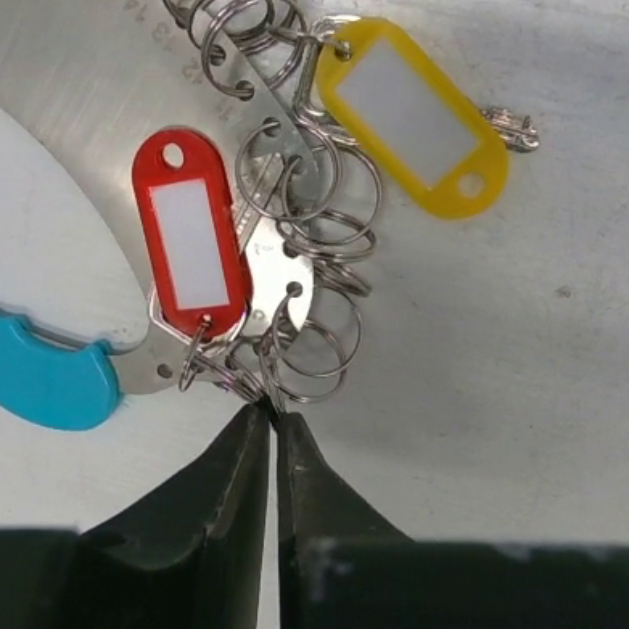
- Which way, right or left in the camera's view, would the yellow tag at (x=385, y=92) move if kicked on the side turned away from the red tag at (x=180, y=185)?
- Left
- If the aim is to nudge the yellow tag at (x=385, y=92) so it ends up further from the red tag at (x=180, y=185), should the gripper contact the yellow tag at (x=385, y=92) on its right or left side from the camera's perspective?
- Left
